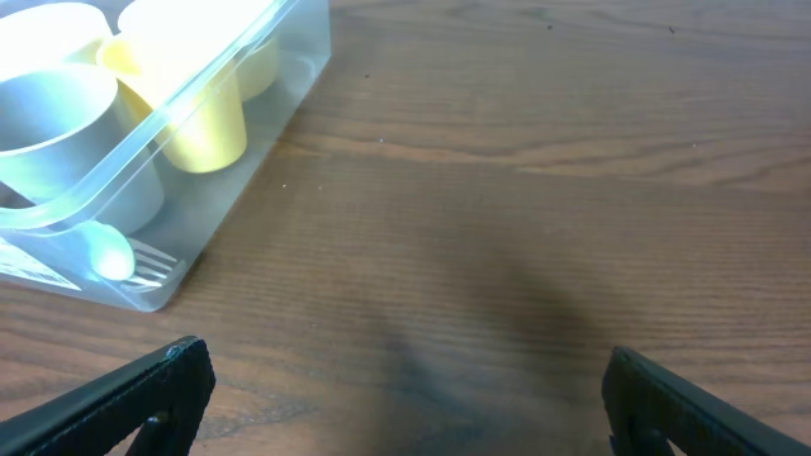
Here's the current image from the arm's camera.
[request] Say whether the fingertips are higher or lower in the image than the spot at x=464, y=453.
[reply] higher
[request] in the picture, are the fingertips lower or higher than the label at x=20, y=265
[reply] lower
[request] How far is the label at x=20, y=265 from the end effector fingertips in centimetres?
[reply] roughly 22.8 centimeters
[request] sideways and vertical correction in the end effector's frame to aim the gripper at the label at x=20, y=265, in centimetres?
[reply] left: 19.7 centimeters and down: 3.4 centimeters
